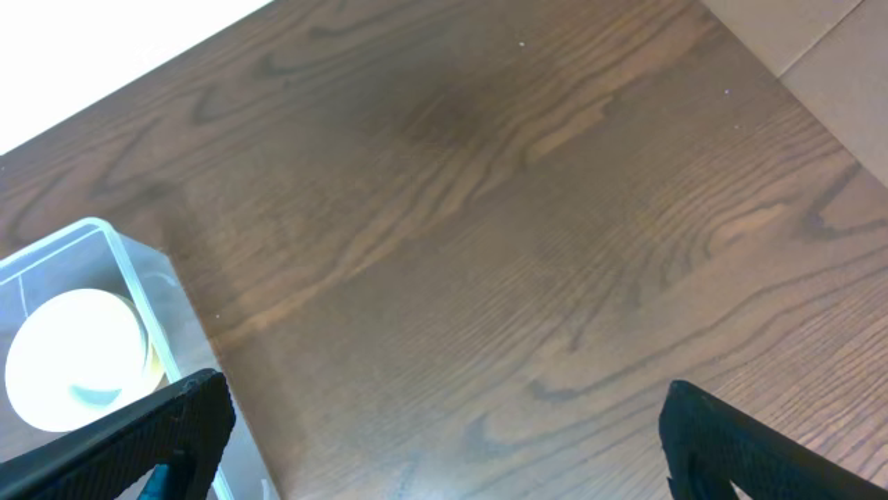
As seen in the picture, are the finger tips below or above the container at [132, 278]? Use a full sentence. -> In the picture, the finger tips are below the container at [132, 278].
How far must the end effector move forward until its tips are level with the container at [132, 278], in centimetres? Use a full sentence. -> Ignoring sideways offset, the container at [132, 278] is ahead of the fingertips along the gripper's axis by 25.4 cm.
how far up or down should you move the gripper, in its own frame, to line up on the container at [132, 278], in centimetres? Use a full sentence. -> The up/down move of the end effector in its own frame that lines it up with the container at [132, 278] is 10.6 cm down.
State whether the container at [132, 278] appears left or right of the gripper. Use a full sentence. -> To grasp the container at [132, 278], the jaws have to slide left.
